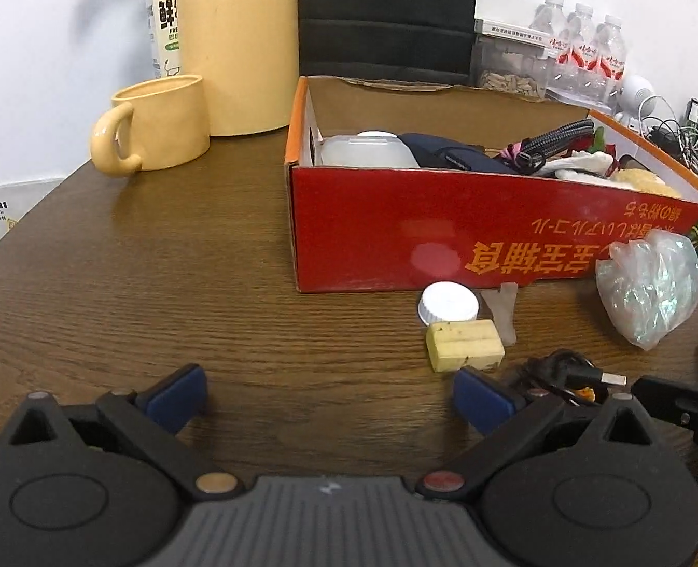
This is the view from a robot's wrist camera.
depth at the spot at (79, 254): 22.3 cm.
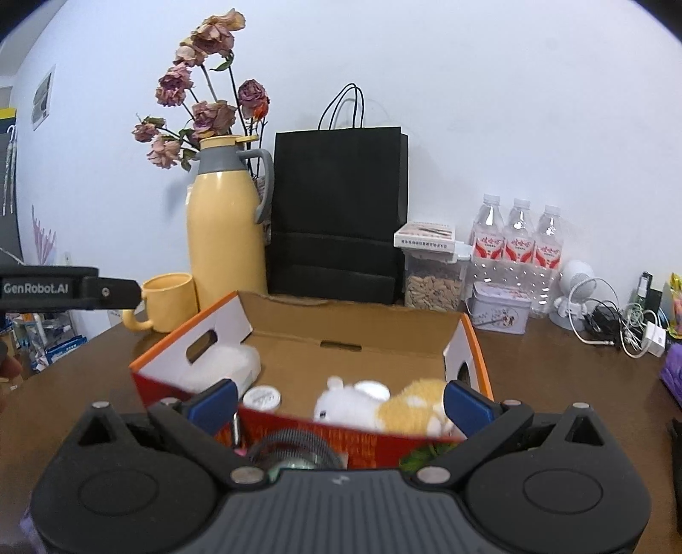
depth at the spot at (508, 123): 47.7 cm.
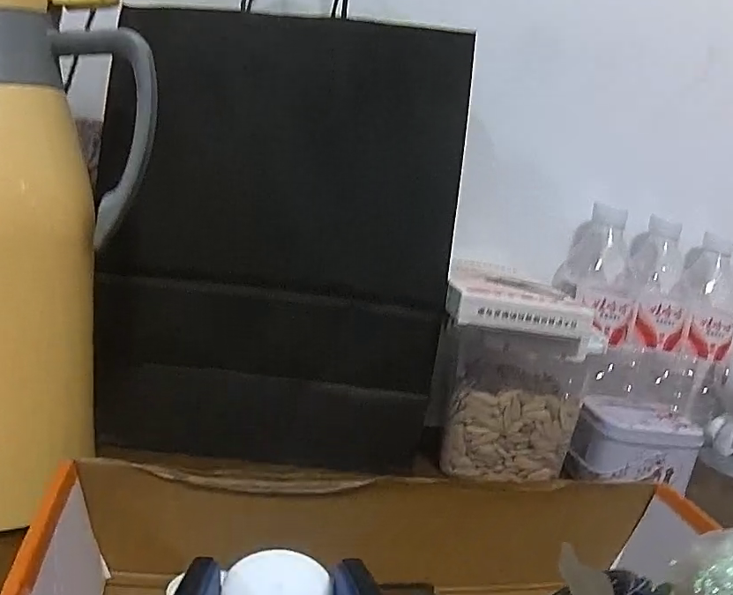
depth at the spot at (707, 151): 59.0 cm.
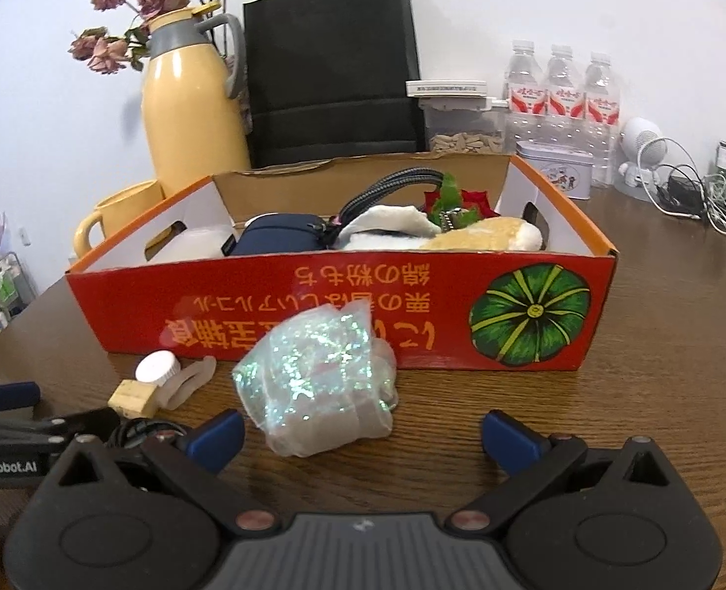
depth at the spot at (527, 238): 20.0 cm.
